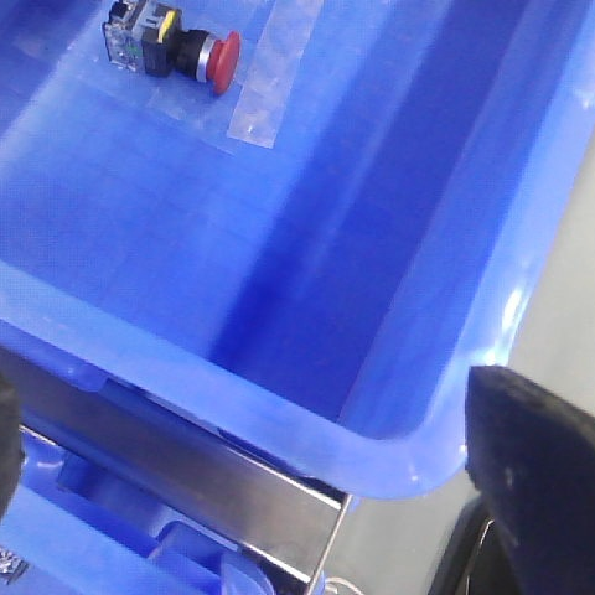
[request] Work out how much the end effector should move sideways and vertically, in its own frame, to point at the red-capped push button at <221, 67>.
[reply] 0.6 cm left, 5.8 cm up
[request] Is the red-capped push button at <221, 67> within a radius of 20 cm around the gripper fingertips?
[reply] no
